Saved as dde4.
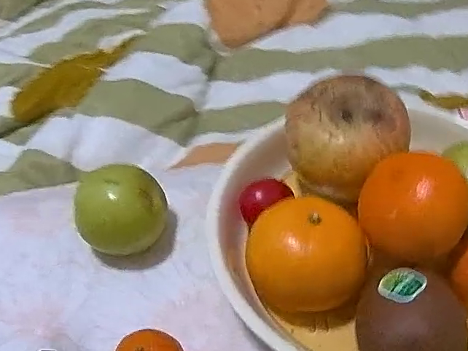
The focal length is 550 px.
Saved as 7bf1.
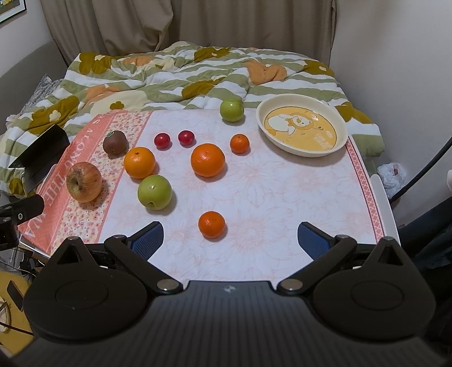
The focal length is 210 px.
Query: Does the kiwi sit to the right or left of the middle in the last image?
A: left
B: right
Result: A
